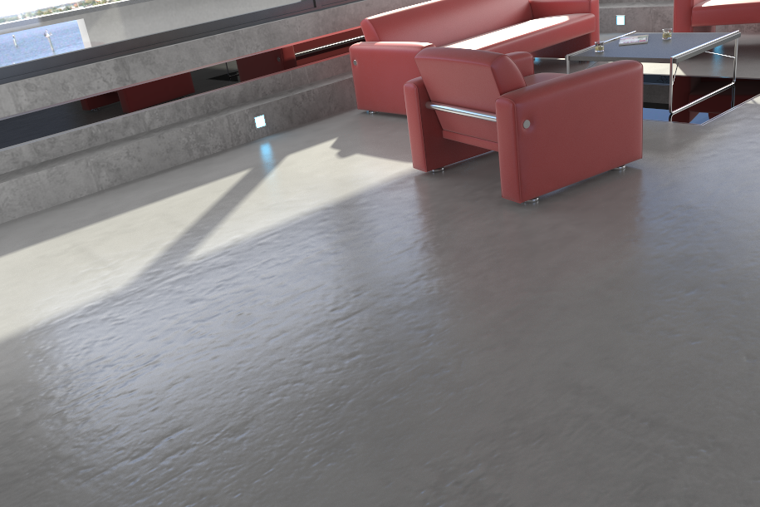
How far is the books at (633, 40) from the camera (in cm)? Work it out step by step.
Edge pixels: (619, 40), (648, 38)
Real size ≈ 25.3 cm
Apparent size = √((648 − 619)² + (40 − 38)²) = 29 px
Focal length ≈ 740 px
Depth = focal length × real size ÷ apparent size = 740 × 25.3 ÷ 29 = 645.6 cm
